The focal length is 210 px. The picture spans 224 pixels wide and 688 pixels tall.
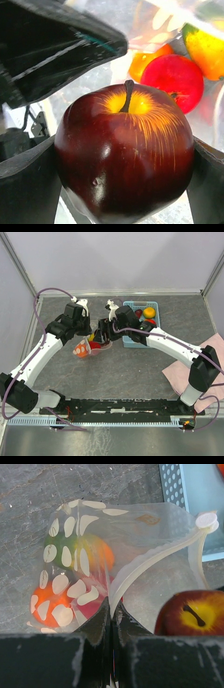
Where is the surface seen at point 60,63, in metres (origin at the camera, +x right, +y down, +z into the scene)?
(-0.031, -0.030, 0.131)

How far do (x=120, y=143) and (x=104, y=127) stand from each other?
10mm

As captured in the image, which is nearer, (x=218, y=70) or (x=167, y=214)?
(x=218, y=70)

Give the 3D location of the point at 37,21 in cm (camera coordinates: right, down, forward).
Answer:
(-3.8, -4.5, 10.7)

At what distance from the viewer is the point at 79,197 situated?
0.318 ft

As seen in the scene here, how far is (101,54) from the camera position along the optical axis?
0.457ft

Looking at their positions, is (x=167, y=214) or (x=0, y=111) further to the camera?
(x=167, y=214)

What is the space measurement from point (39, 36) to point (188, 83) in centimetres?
17.4

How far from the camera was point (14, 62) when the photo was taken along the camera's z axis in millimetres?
118

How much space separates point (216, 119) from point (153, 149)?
24.7cm

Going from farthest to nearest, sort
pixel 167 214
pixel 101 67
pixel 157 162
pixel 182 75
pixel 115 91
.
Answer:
pixel 101 67 > pixel 167 214 > pixel 182 75 > pixel 115 91 > pixel 157 162

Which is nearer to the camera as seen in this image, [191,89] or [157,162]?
[157,162]

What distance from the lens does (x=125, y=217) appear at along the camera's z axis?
9.3 cm

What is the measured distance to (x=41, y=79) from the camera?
13.2 cm

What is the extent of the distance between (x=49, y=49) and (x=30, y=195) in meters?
0.077

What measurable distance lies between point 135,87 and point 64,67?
0.162 feet

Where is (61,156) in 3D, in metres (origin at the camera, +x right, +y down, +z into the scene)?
(-0.024, 0.021, 0.102)

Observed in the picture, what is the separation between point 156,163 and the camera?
0.087 m

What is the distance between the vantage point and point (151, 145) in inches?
3.46

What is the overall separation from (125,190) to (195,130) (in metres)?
0.257

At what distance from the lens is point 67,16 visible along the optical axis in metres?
0.105

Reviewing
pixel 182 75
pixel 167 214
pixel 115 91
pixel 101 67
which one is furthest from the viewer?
pixel 101 67

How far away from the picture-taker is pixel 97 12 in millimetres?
437
